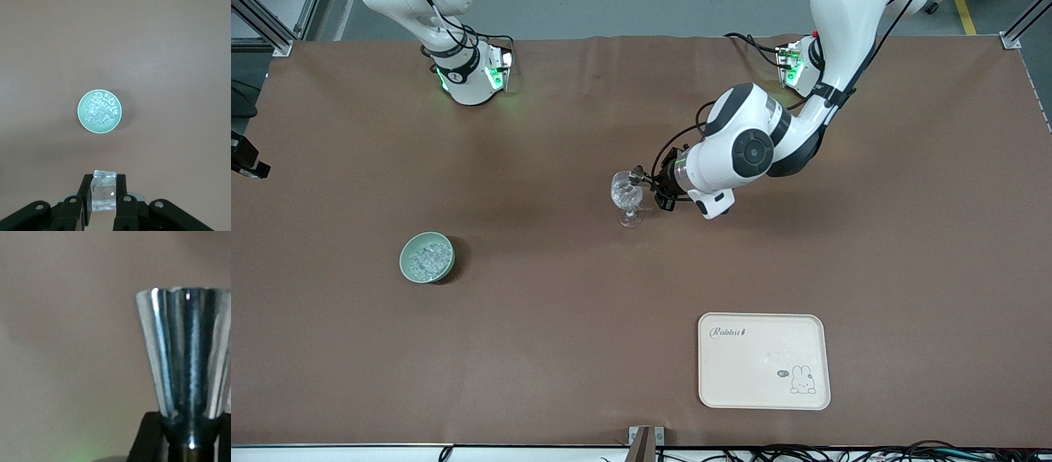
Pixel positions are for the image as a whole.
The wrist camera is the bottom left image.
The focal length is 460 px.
the steel jigger at <186, 357> depth from viewpoint: 0.137 m
point <116, 340> depth value: 0.448 m
point <15, 323> farther than point <175, 394> by: 0.350 m
